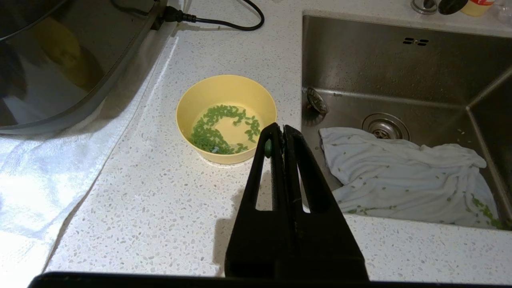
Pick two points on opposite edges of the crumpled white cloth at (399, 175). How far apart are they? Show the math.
Physical span ~ 33.0 cm
Opposite edges: (327, 168), (488, 185)
Span in the image = sqrt((488 - 327)**2 + (185 - 168)**2) = 162 px
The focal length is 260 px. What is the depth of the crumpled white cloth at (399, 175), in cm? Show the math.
Depth = focal length * physical span / span in the image = 260 * 33.0 / 162 = 53.0 cm
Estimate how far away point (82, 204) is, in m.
0.276
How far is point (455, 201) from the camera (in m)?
0.503
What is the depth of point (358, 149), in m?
0.534
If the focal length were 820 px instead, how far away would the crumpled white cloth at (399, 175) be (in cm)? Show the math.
Depth = focal length * physical span / span in the image = 820 * 33.0 / 162 = 167.0 cm
